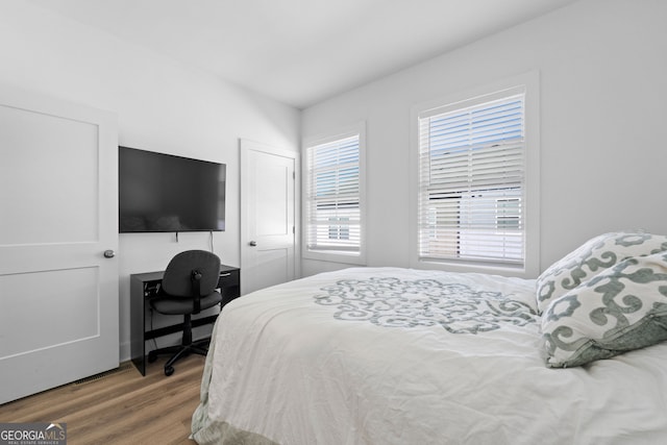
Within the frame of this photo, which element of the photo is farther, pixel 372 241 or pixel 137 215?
pixel 372 241

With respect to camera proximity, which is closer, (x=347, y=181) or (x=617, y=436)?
(x=617, y=436)

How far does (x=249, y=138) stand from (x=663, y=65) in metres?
3.50

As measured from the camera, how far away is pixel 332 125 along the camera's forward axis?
3.76 meters

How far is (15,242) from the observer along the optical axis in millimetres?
2021

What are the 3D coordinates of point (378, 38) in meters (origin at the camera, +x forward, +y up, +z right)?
(2.57, 1.60, 0.39)

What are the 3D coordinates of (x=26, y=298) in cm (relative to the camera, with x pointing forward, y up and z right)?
(206, -53, -213)

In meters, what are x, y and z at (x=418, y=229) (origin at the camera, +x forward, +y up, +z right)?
(2.98, -0.07, 0.85)

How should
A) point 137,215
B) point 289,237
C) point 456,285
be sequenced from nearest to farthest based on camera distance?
point 456,285 < point 137,215 < point 289,237

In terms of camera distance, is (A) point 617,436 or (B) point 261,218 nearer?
(A) point 617,436

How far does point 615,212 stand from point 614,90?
826 millimetres

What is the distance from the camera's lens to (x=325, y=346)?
1042mm

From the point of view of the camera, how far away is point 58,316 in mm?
2184

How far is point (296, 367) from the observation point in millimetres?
1078

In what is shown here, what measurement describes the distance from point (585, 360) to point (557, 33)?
2.49 metres

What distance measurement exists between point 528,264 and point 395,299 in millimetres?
1487

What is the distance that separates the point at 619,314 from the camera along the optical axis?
0.83m

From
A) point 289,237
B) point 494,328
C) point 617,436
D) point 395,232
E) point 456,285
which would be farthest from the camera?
point 289,237

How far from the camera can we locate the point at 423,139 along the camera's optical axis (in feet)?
9.73

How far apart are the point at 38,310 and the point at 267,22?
2.73 meters

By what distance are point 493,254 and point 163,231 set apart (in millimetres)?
2975

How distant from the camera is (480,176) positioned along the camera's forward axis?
262 cm

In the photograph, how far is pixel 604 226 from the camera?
6.69ft
